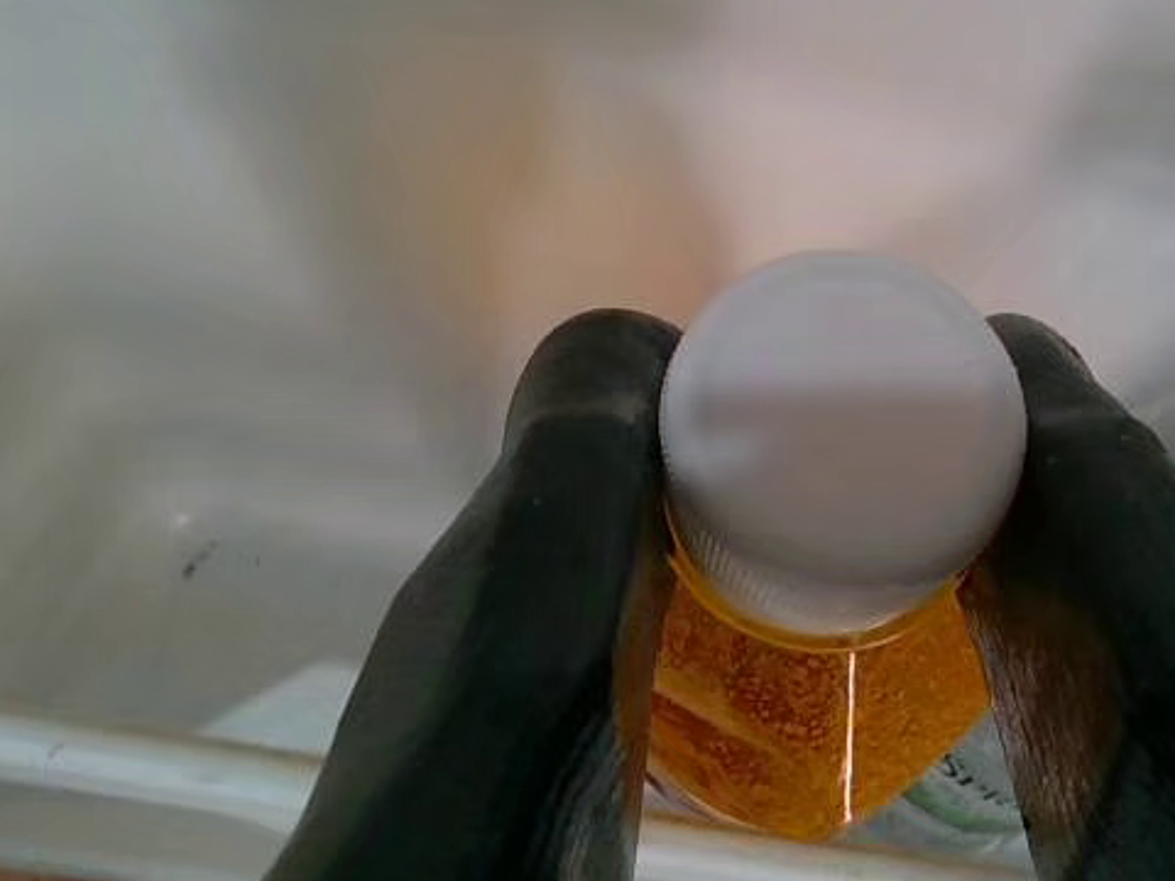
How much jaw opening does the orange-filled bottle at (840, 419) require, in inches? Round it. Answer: About 1 inch.
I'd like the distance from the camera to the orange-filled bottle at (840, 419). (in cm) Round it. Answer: That's 8 centimetres.
